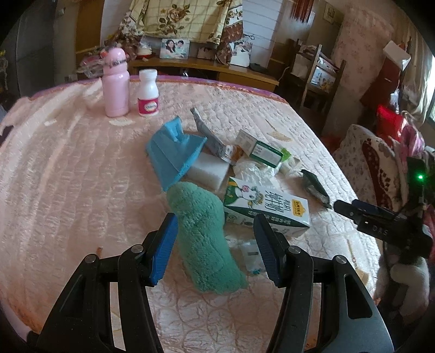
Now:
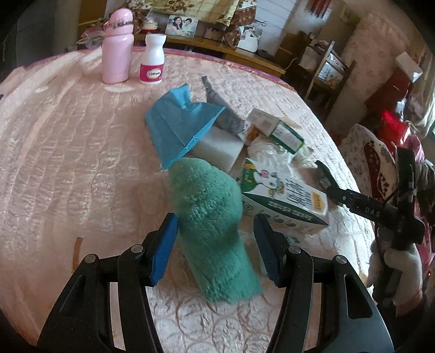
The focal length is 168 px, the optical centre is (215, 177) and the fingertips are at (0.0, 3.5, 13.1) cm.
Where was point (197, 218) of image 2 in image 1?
[188, 227]
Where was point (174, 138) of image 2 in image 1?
[170, 166]
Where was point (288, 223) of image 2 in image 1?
[271, 228]
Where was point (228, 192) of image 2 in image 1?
[210, 206]
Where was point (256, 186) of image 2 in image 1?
[237, 199]
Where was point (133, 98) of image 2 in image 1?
[135, 131]
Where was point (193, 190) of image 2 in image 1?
[183, 206]
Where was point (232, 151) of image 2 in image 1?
[218, 172]
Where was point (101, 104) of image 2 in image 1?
[108, 139]
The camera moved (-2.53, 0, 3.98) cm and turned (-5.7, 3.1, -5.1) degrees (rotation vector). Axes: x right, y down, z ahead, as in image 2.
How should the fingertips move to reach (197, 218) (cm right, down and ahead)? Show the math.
Same point in image 1: (188, 227)
Lens distortion: too large to triangulate
Depth by eye: about 11.7 cm
Right of the camera: about -1.2 cm
Down from the camera: about 3.0 cm
From the fingertips = (right, down, depth) - fingertips = (-1.2, 3.0, 11.7) - (0.0, 3.5, 13.1) = (-1.2, -0.5, -1.4) cm
Between the fingers? yes
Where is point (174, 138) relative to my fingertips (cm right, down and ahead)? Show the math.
Same point in image 1: (170, 166)
Lens distortion: small
Corrected for the turn = (170, 166) rotated by (5.7, -3.1, 5.1) degrees = (161, 144)
Disparity in x = 161 - 174 = -13 px
Pixels from centre = 161 - 215 = -54 px
Depth = (focal length * move right - pixels from centre * move ahead) / disparity = (168 * (-2.53) - (-54) * 3.98) / (-13) = (-425.04 - (-214.92)) / (-13) = -210.12 / (-13) = 16.2 cm
Right of the camera: about -4.1 cm
Down from the camera: about -3.9 cm
From the fingertips = (right, down, depth) - fingertips = (-4.1, -3.9, 16.2) - (0.0, 3.5, 13.1) = (-4.1, -7.4, 3.1) cm
Between the fingers? no
